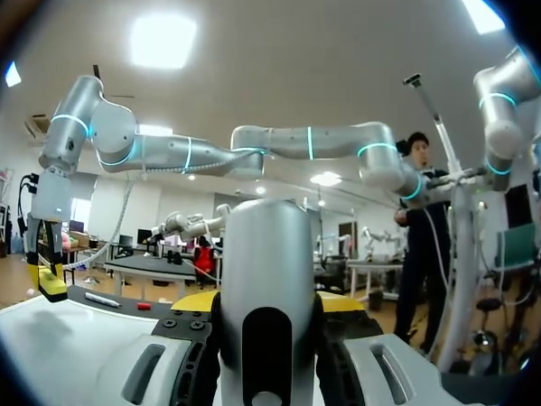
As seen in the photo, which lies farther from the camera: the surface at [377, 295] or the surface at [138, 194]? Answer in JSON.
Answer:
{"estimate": "surface at [138, 194]"}
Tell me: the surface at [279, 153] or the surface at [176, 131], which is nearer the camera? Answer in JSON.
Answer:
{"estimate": "surface at [279, 153]"}
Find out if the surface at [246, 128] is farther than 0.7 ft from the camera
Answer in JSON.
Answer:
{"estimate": true}
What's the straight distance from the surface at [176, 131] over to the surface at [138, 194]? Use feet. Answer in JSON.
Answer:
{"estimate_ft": 7}
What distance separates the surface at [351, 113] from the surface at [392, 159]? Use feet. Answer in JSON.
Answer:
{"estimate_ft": 7}
